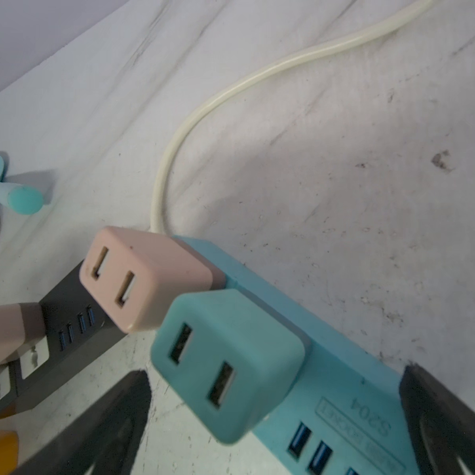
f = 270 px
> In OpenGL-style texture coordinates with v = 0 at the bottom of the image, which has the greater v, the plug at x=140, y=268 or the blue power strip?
The plug.
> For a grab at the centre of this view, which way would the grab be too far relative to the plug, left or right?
Right.
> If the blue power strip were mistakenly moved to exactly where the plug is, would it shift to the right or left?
Left.
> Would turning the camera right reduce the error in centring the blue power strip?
Yes.
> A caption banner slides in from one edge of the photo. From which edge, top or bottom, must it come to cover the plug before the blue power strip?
Top.
